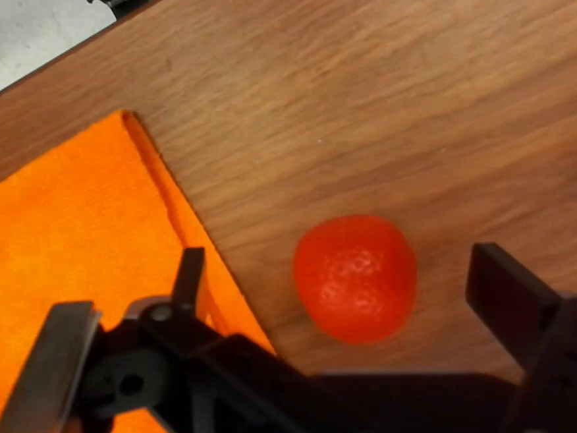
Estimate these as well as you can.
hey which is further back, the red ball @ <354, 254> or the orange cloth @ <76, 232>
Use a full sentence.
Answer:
For the red ball @ <354, 254> versus the orange cloth @ <76, 232>, the deeper object is the orange cloth.
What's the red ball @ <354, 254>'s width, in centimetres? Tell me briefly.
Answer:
The red ball @ <354, 254> measures 4.1 centimeters across.
